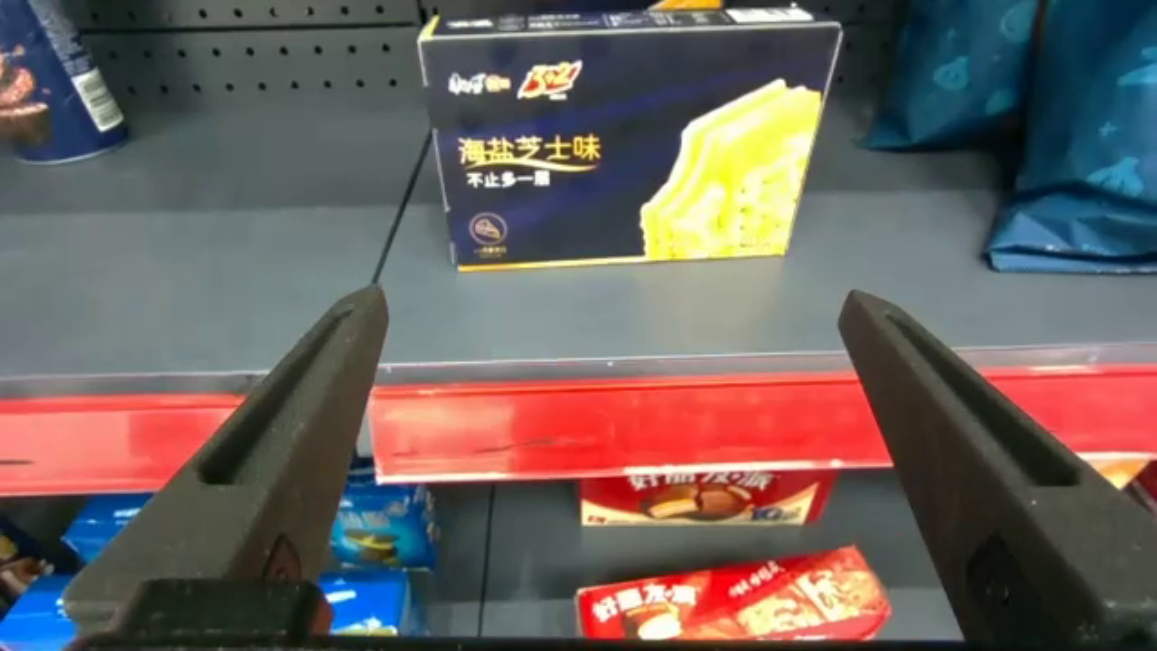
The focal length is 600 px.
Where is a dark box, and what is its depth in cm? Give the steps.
Pixel: (615, 147)
Opposite edges: (434, 144), (817, 131)
Apparent span = sqrt((817 - 434)^2 + (144 - 131)^2) = 383 px
True span ≈ 17.6 cm
Distance from the camera = focal length * true span / apparent span = 600 * 17.6 / 383 = 27.6 cm
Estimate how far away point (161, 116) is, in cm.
43.7
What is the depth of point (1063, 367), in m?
0.252
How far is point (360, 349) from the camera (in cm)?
10.7
